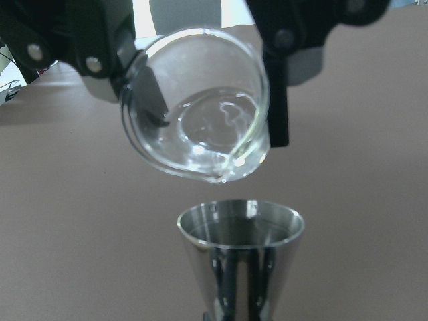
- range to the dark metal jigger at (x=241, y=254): 10.4 cm
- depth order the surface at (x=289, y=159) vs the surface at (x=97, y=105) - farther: the surface at (x=97, y=105)
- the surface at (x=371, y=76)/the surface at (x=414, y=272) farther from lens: the surface at (x=371, y=76)
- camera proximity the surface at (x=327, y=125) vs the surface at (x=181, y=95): the surface at (x=181, y=95)
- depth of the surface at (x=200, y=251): 11.1 cm
